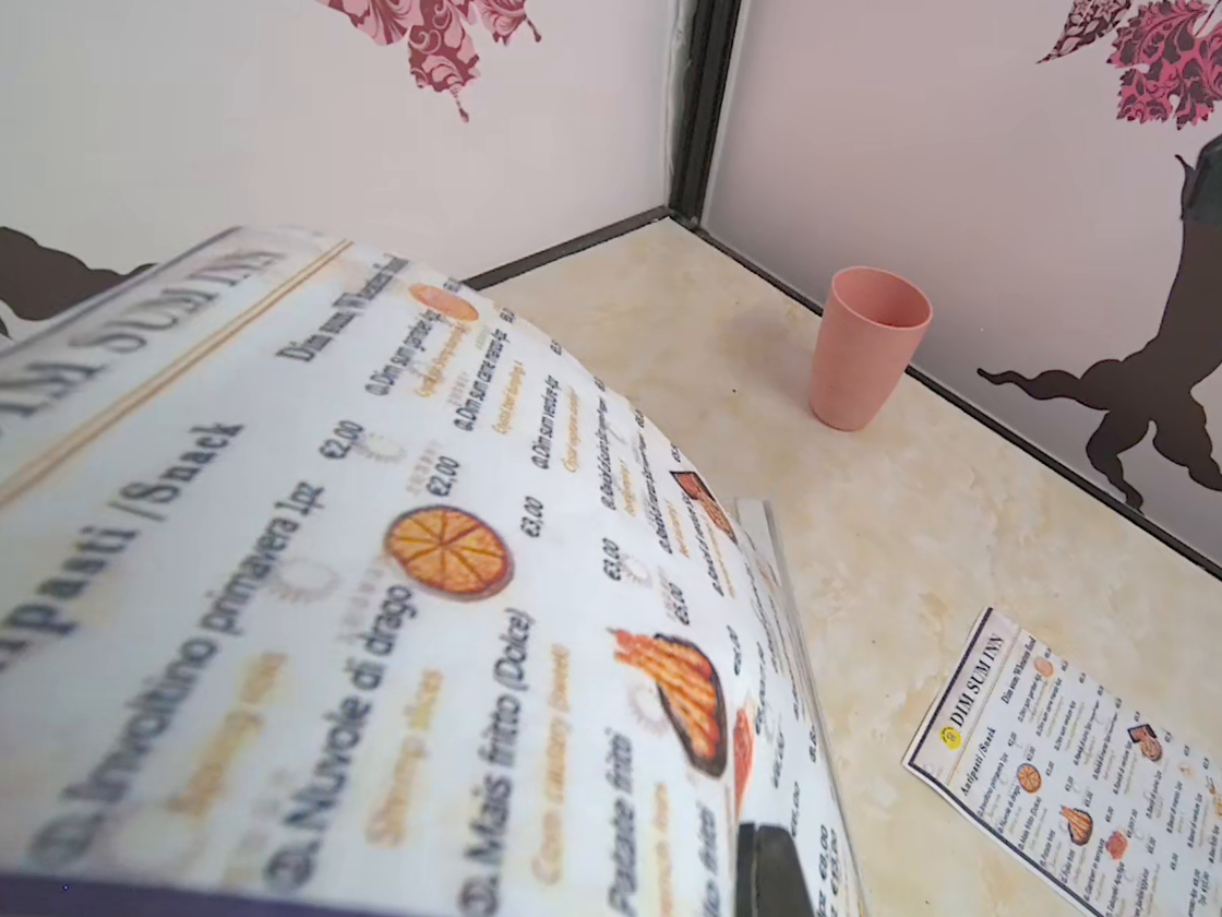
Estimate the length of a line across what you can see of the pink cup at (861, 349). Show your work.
Real size ≈ 6.9 cm
Edge pixels: (817, 338), (909, 362)
Size in the image = √((909 − 817)² + (362 − 338)²) = 95 px
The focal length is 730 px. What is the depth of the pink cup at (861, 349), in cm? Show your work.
Depth = focal length × real size / size in the image = 730 × 6.9 / 95 = 53.0 cm
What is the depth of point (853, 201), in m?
0.723
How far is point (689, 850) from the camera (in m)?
0.071
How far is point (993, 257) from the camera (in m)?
0.661
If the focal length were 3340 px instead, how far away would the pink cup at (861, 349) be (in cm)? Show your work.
Depth = focal length × real size / size in the image = 3340 × 6.9 / 95 = 242.6 cm
